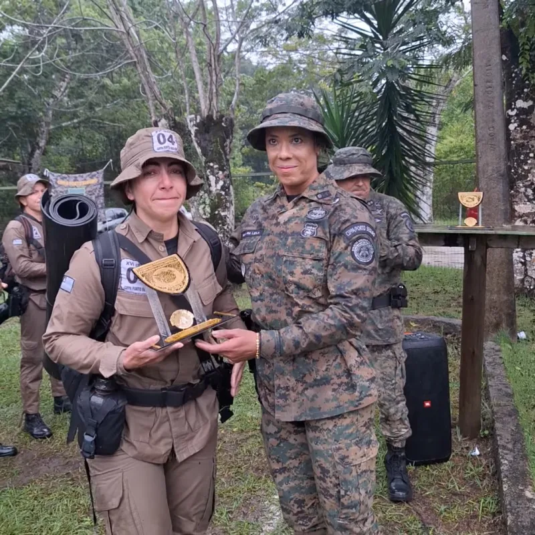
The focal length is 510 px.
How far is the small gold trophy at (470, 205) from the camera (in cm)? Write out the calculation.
Opposite edges: (470, 191), (470, 227)
Real size ≈ 22.4 cm
Apparent size = 227 − 191 = 36 px
Distance = focal length × real size / apparent size = 510 × 22.4 / 36 = 317.3 cm
